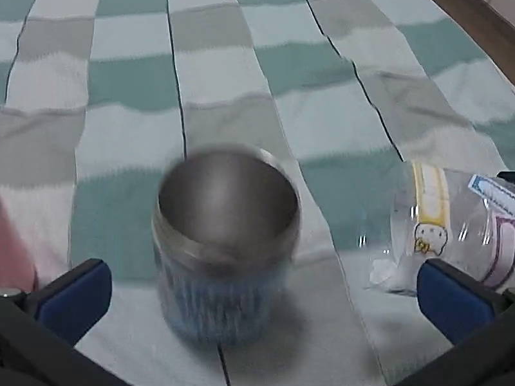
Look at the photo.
Point to the checked bedspread, then give the depth in mm.
=> column 203, row 50, 560 millimeters
I'm curious how wide the blue metal cup is. [mm] Just the number.
=> 74
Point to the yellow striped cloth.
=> not in frame
